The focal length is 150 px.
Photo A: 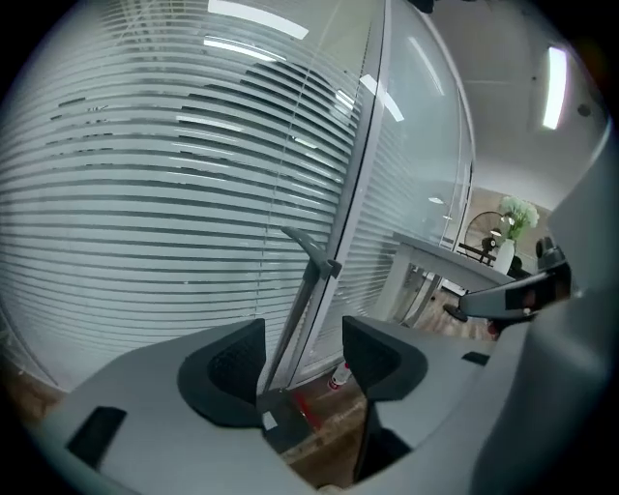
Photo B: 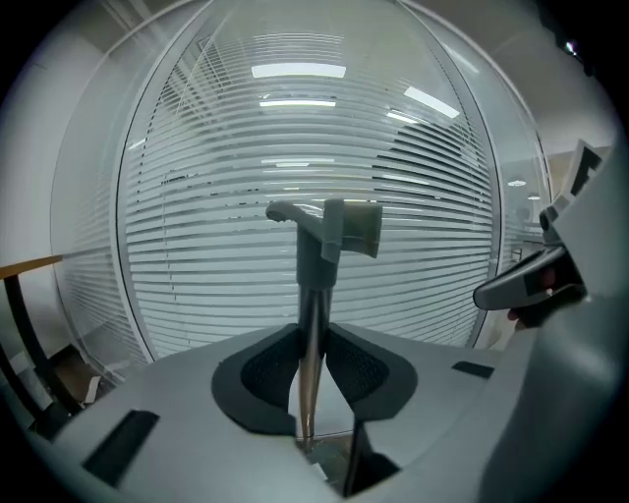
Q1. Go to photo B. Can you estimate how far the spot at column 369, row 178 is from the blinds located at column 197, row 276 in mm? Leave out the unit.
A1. 334

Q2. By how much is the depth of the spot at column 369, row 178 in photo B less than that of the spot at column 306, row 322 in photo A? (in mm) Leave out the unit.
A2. 147

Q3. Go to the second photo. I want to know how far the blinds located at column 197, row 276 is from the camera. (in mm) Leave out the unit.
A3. 216

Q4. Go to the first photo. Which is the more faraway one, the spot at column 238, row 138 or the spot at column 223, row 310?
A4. spot at column 223, row 310

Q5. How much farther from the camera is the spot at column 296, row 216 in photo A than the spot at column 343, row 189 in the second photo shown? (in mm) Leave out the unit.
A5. 38

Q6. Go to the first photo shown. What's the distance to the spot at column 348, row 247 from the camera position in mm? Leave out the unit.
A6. 326

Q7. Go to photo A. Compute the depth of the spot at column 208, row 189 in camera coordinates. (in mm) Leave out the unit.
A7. 173

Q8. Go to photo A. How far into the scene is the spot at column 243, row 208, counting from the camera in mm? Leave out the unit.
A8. 209

